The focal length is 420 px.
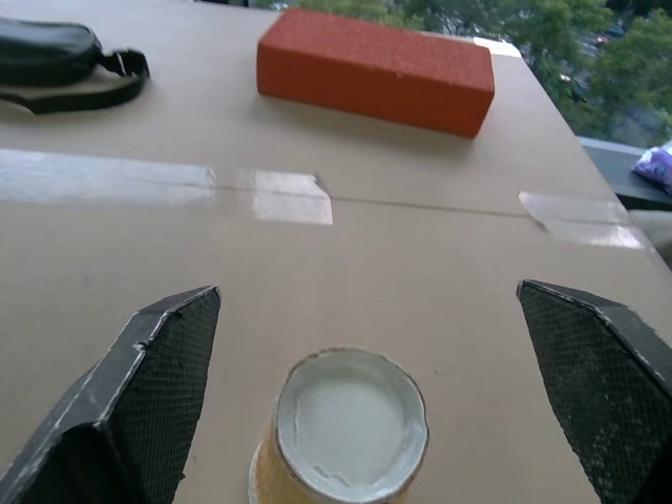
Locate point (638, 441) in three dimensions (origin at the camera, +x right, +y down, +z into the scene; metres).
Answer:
(0.047, 0.029, 0.062)

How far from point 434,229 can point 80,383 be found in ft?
0.877

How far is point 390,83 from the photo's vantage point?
389mm

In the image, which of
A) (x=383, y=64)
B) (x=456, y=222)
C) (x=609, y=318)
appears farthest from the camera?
(x=383, y=64)

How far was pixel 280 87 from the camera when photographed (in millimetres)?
409

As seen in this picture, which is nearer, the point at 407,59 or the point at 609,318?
the point at 609,318

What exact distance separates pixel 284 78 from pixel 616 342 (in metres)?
0.393

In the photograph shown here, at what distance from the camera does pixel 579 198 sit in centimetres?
35.1

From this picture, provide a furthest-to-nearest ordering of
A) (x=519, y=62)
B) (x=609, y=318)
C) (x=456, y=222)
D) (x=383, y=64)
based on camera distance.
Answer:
(x=519, y=62), (x=383, y=64), (x=456, y=222), (x=609, y=318)

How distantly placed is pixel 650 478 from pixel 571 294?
0.034 m

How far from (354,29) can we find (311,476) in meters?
0.431

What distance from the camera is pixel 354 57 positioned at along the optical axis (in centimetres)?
38.6

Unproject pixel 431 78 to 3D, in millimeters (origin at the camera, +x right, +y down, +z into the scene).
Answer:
(94, -161, 383)

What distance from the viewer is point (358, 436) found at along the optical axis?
0.409 ft

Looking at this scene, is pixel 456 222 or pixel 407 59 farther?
pixel 407 59

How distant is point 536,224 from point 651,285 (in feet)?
0.283

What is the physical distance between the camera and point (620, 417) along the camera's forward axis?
0.217ft

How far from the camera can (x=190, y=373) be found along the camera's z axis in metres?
0.082

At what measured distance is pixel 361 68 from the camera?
38.5 centimetres

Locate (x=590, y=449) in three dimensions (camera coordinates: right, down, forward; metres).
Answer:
(0.047, 0.035, 0.073)

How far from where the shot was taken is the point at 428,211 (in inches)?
12.39

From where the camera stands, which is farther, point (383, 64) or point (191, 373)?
point (383, 64)
